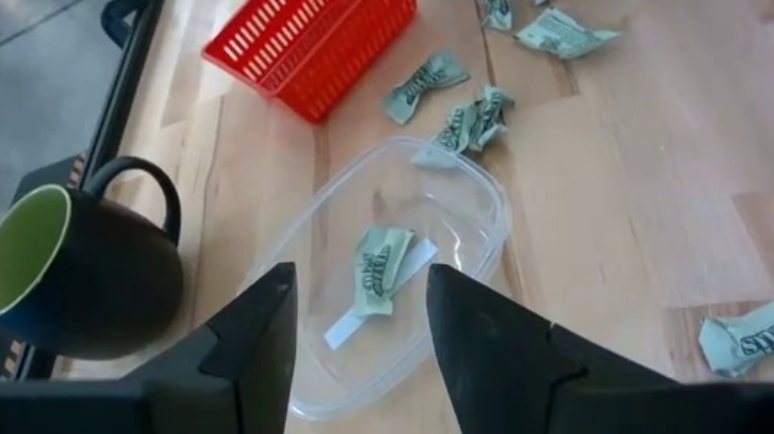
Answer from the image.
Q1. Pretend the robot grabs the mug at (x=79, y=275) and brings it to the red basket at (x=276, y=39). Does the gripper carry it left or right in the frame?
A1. right

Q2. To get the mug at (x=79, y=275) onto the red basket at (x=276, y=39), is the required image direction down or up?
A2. up

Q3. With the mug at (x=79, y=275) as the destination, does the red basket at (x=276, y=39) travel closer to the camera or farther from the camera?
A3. closer

